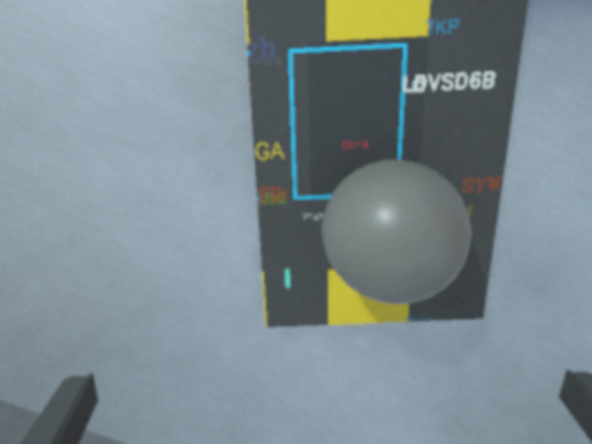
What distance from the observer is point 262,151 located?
23.4cm

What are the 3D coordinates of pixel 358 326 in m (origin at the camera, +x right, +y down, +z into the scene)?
(0.039, 0.065, 0.300)

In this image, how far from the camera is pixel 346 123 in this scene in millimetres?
231

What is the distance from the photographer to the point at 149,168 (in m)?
0.249

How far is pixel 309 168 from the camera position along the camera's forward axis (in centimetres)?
24.0

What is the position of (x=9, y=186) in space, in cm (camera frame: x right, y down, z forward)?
(-16.2, -2.0, 25.0)

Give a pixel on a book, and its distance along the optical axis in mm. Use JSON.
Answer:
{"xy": [374, 102], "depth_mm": 227}

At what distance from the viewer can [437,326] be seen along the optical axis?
30.3 cm

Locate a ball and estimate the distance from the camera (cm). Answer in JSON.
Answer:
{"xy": [397, 231], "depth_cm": 18.7}

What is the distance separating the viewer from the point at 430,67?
0.726 feet

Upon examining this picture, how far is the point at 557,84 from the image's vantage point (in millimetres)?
242

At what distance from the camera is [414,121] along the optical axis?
0.232 metres
